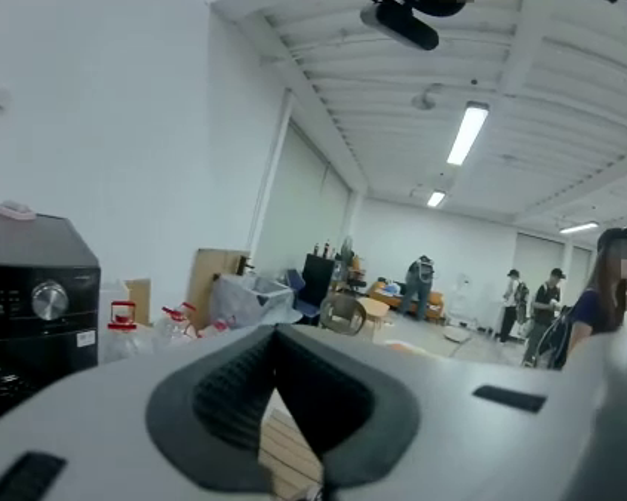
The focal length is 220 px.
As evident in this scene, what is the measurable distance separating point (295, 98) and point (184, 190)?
1.500 m

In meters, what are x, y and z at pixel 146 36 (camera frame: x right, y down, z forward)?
(-0.790, -1.051, 0.593)

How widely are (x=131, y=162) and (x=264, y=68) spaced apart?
134.6cm

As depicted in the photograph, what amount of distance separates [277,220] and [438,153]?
2381 millimetres

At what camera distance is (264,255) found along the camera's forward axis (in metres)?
2.404

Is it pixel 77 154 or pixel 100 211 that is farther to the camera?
pixel 100 211

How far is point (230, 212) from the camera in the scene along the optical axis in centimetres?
159.8

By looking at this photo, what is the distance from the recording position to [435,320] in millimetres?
4609

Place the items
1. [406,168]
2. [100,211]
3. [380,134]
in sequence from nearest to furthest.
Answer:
[100,211]
[380,134]
[406,168]

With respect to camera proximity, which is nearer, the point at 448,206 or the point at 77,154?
the point at 77,154

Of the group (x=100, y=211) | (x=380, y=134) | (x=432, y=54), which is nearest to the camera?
(x=100, y=211)

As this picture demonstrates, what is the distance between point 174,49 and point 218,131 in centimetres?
58.3

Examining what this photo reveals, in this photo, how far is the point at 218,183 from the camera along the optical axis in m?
1.400

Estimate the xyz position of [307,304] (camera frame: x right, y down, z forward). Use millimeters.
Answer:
(-62, 651, 2695)

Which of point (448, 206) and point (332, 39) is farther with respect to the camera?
point (448, 206)

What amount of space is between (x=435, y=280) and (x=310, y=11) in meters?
5.414

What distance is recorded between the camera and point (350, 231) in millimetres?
5246

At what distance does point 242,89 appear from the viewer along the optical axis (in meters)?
1.304

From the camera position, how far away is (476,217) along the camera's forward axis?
15.660ft

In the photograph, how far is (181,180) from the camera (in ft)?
3.670

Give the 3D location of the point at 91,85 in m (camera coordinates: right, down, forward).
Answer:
(-0.932, -0.691, 0.496)

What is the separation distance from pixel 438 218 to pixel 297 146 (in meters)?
4.094

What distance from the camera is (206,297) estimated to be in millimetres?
1574
